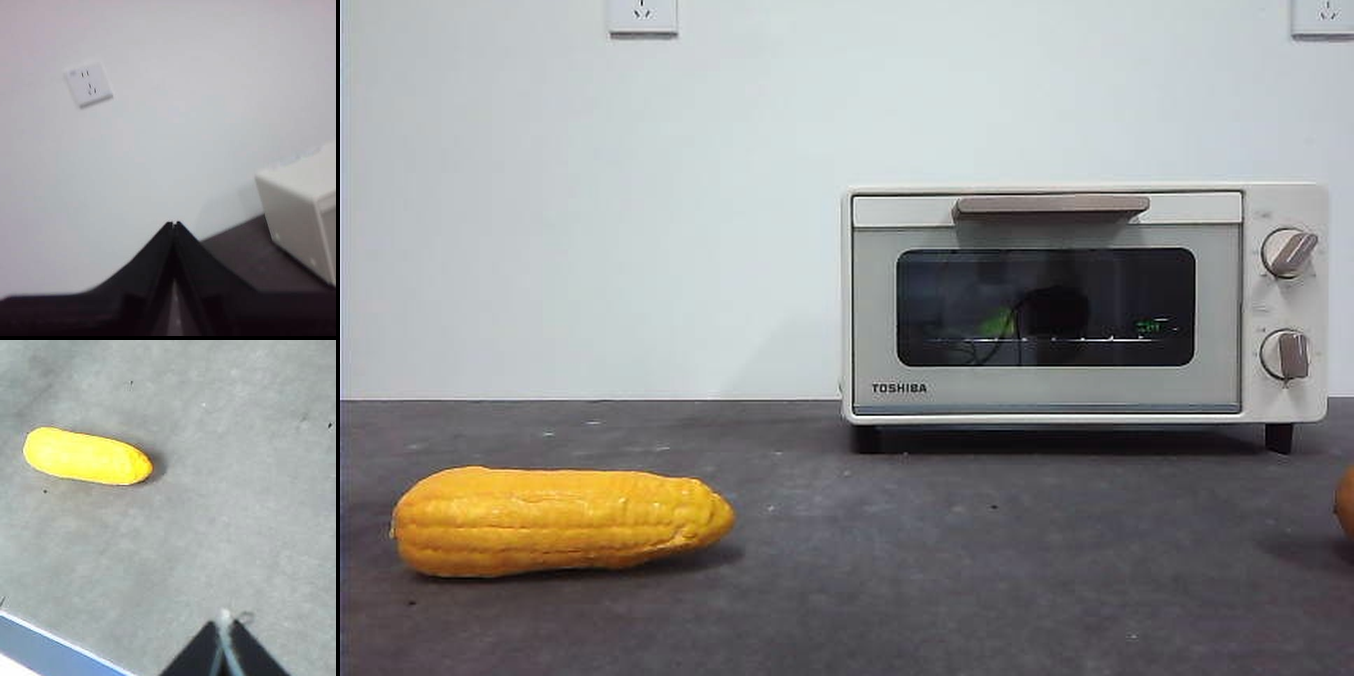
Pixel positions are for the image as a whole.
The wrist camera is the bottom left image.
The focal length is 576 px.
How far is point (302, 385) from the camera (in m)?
0.519
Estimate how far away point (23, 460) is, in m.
0.589
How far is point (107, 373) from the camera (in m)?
0.602
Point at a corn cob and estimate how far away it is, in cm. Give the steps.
Position in the image: (87, 457)
Opposite edges: (84, 481), (92, 435)
Span in the image = √((92 − 84)² + (481 − 435)²) = 47 px
True span ≈ 4.3 cm
Distance from the camera = focal length × true span ÷ span in the image = 576 × 4.3 ÷ 47 = 52.7 cm
